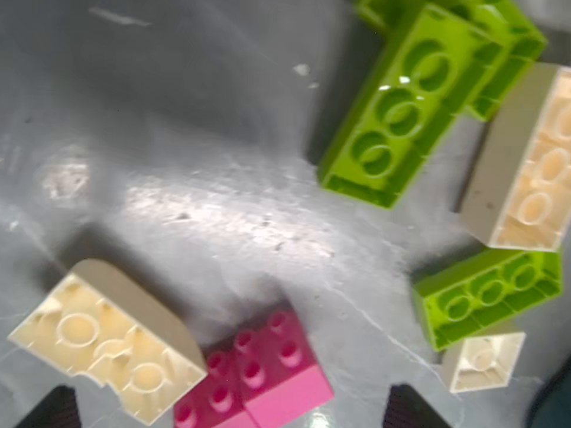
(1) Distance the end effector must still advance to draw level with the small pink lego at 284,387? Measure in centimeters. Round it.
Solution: 4 centimeters
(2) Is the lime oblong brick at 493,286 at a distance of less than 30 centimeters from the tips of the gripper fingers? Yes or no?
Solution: Yes
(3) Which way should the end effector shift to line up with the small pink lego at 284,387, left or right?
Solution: Right
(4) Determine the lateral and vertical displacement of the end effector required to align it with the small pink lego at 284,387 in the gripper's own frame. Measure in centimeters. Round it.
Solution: 2 centimeters to the right, 4 centimeters down
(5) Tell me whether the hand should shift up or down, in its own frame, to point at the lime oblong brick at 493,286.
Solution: Down
